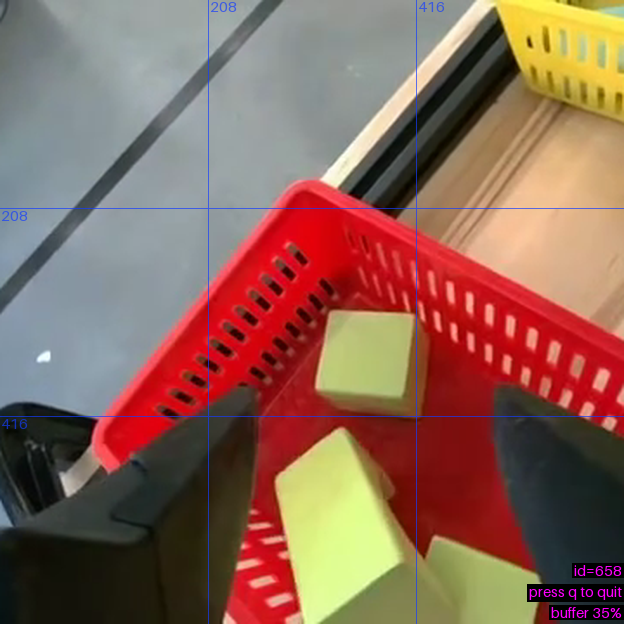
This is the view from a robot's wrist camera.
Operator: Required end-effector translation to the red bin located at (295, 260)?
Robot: left by 2.3 cm, up by 0.6 cm, forward by 9.9 cm
